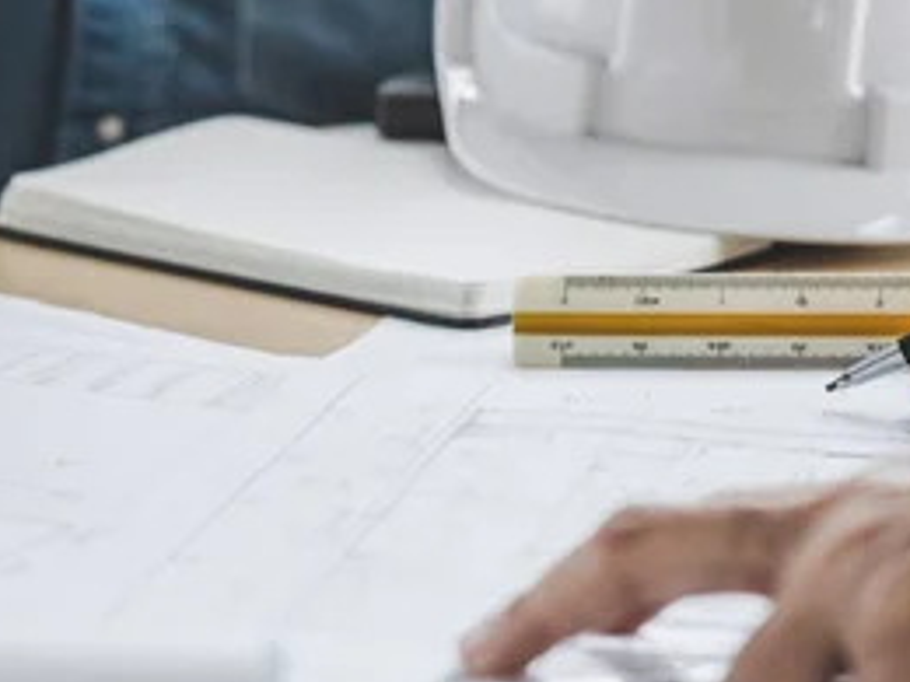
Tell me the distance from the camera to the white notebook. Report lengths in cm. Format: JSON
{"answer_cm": 130}
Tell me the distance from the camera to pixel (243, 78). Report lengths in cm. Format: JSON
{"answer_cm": 163}
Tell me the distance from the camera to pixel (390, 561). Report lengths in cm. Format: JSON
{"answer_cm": 97}
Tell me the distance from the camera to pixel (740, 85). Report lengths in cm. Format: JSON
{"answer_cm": 129}
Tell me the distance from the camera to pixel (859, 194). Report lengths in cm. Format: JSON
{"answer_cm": 128}
